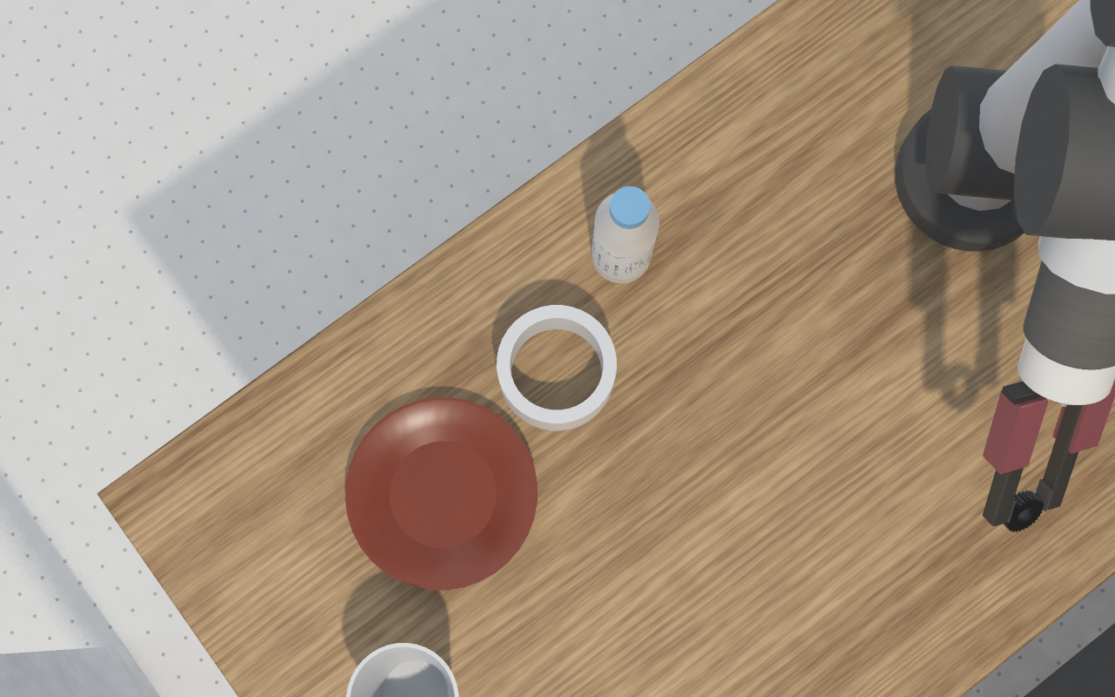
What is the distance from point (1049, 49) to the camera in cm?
93.8

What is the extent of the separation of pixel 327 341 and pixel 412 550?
0.630ft

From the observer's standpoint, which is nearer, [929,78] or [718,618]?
[718,618]

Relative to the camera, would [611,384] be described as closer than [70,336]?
Yes

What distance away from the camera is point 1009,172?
110.9cm

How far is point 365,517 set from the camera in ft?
3.904

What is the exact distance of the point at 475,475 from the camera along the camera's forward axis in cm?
120.7

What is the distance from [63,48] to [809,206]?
1317 millimetres

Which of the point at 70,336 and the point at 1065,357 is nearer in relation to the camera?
the point at 1065,357

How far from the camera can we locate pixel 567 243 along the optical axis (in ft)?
4.091

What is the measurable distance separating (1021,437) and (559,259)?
442 millimetres

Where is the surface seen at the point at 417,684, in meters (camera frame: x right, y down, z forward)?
(-0.113, 0.272, 1.176)

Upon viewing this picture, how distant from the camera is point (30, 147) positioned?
2.093 metres

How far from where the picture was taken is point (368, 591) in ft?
3.916

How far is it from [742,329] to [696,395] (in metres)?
0.070

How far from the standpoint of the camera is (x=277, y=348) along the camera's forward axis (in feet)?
6.692

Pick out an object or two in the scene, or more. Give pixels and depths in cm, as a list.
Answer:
- gear [1024,510]: 102.7 cm
- bottle [625,235]: 111.8 cm

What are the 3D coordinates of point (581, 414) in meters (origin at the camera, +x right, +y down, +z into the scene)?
(0.019, 0.053, 1.172)
